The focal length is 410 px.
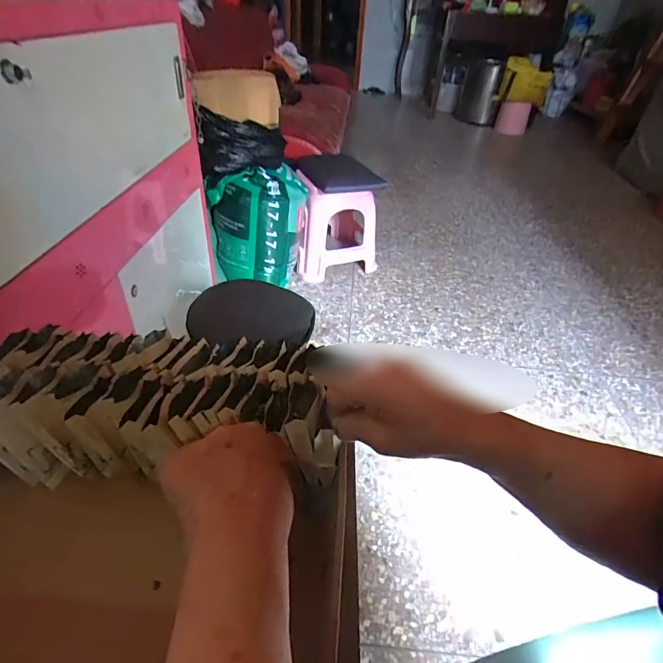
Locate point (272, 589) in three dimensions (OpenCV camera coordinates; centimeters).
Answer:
(-3.0, 12.9, 20.7)

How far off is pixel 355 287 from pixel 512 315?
629 mm

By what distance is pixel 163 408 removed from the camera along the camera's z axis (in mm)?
345

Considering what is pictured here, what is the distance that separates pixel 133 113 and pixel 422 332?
3.651 feet

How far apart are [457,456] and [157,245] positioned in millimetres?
1442

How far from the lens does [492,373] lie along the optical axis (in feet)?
4.46

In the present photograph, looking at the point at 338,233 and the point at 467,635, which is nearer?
the point at 467,635

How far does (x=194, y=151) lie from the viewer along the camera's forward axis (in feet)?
3.84

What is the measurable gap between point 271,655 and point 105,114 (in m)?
1.36

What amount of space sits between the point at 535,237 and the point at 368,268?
103.1 cm

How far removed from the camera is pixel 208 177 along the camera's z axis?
4.362 ft

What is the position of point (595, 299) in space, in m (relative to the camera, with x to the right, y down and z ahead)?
(1.115, -0.136, 1.750)

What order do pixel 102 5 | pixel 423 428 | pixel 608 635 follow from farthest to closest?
pixel 102 5
pixel 608 635
pixel 423 428

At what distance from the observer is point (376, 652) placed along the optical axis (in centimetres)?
75.9

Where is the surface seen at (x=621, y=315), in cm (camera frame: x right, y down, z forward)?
(117.2, -6.3, 167.2)

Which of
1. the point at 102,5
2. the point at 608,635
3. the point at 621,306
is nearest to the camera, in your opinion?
the point at 608,635

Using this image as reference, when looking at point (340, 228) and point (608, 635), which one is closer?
point (608, 635)

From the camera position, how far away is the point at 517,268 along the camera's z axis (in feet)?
6.34

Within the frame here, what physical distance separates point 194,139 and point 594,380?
1434mm

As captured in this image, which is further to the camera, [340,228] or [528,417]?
[340,228]

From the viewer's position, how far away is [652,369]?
1424 millimetres

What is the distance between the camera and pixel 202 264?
5.065 feet

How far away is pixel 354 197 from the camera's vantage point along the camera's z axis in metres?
1.64
